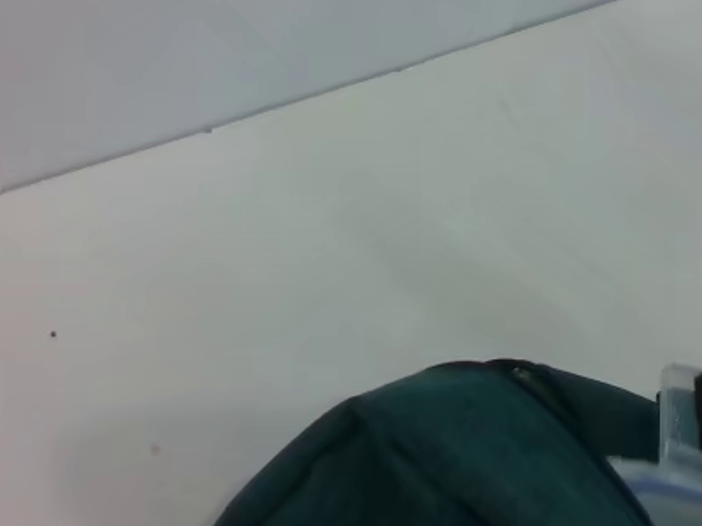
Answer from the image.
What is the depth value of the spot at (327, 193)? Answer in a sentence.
Relative to the camera, the spot at (327, 193) sits at a depth of 19.9 in.
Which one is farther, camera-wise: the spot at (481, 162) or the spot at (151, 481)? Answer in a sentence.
Comparing the spot at (151, 481) and the spot at (481, 162), the more distant object is the spot at (481, 162).
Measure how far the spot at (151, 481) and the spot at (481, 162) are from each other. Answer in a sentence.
distance from the spot at (151, 481) to the spot at (481, 162) is roughly 10.3 in
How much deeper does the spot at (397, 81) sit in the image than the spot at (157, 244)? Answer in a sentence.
Along the optical axis, the spot at (397, 81) is offset behind the spot at (157, 244) by 5.1 in.
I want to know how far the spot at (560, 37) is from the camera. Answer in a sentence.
The distance from the camera to the spot at (560, 37) is 26.3 in.
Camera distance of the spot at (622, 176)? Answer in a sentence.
The range from the camera to the spot at (622, 176) is 23.4 in.
